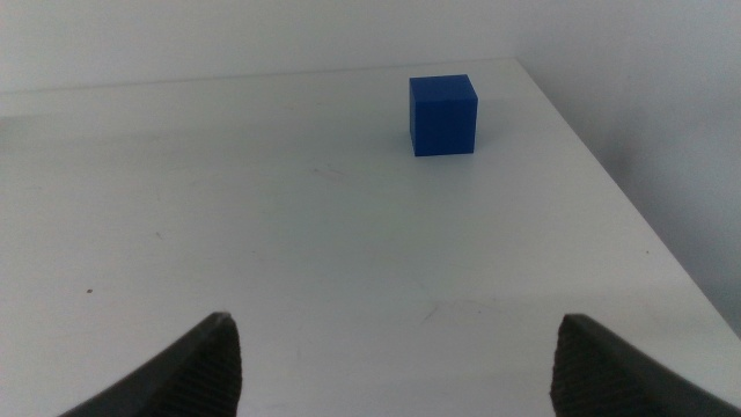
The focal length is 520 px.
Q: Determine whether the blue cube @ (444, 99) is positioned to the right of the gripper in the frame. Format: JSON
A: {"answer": true}
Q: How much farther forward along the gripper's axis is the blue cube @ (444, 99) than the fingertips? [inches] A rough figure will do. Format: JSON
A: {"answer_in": 13}
